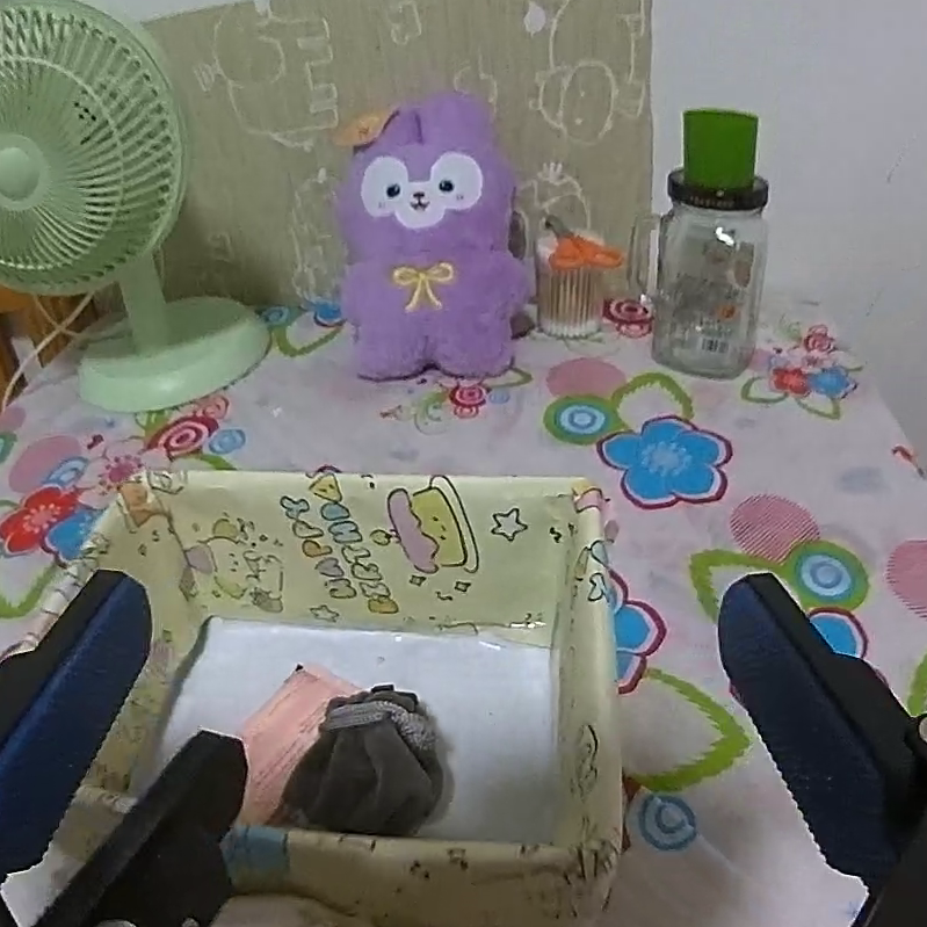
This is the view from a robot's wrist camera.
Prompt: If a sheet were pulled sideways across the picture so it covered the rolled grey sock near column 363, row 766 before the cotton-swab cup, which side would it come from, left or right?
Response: left

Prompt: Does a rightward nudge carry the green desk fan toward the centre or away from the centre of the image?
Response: toward the centre

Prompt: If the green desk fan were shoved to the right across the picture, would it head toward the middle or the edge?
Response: the middle

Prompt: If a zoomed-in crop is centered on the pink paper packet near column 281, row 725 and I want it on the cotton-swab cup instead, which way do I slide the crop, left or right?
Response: right

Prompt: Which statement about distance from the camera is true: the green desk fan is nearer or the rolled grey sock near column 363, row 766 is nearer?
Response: the rolled grey sock is nearer

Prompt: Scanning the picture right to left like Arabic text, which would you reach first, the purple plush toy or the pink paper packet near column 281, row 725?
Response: the purple plush toy

